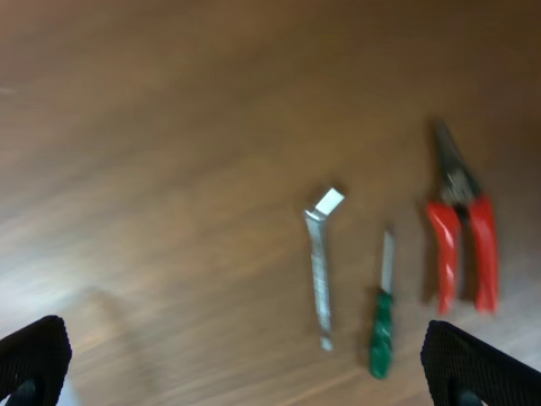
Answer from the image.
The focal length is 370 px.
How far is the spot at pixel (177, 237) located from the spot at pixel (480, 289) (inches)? About 10.7 inches.
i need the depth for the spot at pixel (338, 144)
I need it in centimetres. About 34.3 centimetres.
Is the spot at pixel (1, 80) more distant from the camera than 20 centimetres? Yes.
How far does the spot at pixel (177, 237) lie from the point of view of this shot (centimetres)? About 34.4 centimetres.
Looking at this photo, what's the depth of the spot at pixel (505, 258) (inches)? About 13.1 inches.
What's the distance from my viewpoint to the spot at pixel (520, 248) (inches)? About 13.1 inches.
